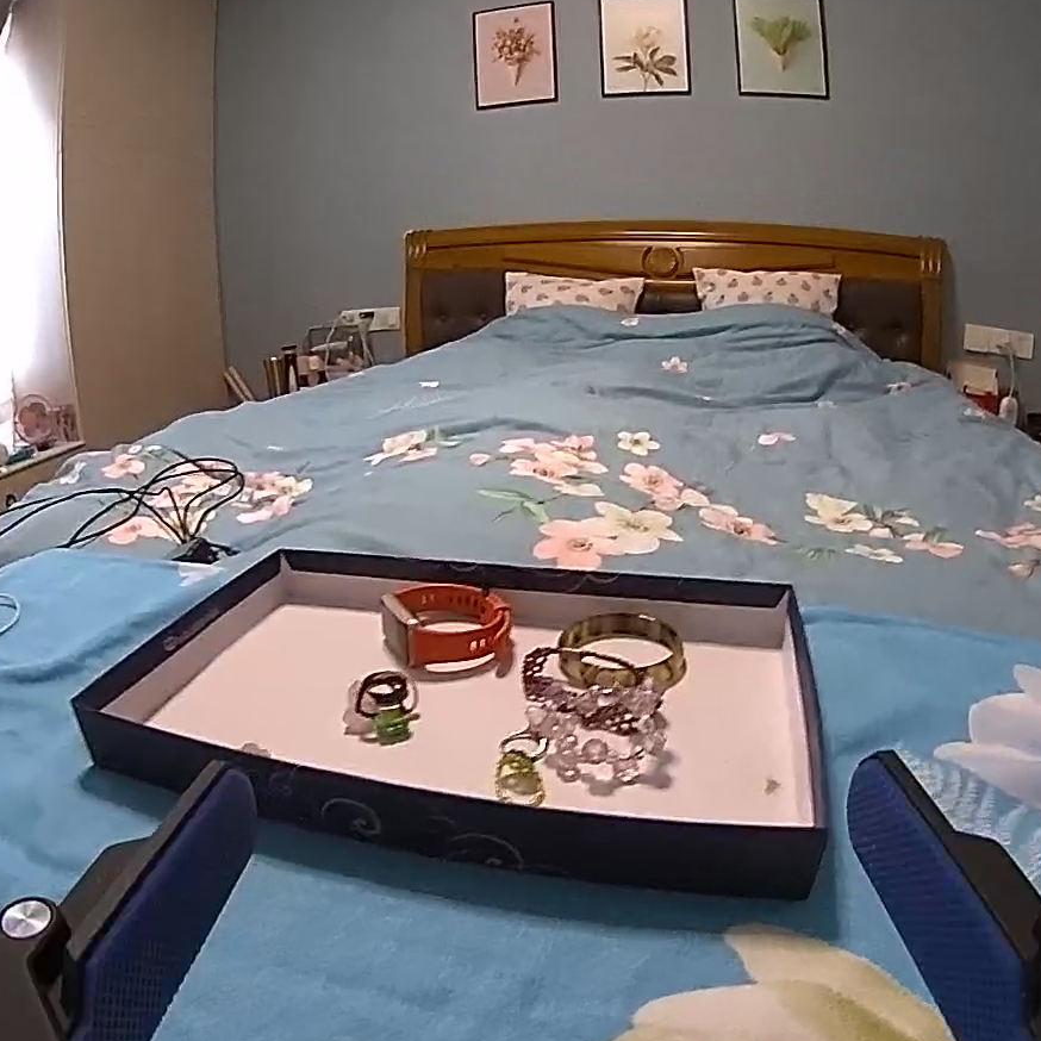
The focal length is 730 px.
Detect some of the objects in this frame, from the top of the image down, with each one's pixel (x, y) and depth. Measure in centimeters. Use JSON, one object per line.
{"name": "framed botanical picture", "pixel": [513, 47], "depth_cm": 205.7}
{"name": "floral pillow", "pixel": [716, 287], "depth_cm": 201.1}
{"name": "floral pillow", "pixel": [523, 291], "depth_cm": 219.3}
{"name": "red watch", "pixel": [406, 612], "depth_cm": 35.4}
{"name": "gold bangle bracelet", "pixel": [575, 665], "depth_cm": 33.8}

